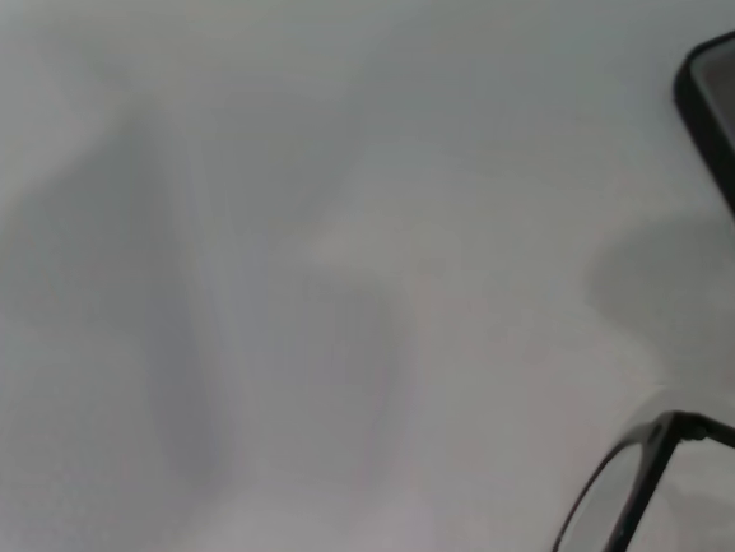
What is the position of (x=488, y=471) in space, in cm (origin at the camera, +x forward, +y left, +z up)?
(22.5, -3.5, -5.7)

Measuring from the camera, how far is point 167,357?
0.771 feet

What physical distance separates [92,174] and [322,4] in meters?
0.092

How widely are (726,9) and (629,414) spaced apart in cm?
12.8

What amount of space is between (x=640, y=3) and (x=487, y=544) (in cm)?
17.1

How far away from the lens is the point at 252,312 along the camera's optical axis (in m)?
0.237

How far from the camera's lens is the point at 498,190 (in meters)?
0.237

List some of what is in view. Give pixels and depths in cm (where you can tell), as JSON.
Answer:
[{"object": "glasses", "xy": [632, 500]}, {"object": "case", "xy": [724, 129], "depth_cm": 22.7}]

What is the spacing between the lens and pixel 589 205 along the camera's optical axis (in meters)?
0.236

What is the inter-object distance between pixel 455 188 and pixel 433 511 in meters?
0.097

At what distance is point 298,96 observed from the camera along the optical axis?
0.249m

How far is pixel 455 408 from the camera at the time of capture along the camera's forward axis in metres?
0.229

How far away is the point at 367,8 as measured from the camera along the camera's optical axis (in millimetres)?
250

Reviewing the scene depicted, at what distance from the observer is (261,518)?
22.5cm

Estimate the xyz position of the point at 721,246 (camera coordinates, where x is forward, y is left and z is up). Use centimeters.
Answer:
(23.3, -10.6, 0.9)
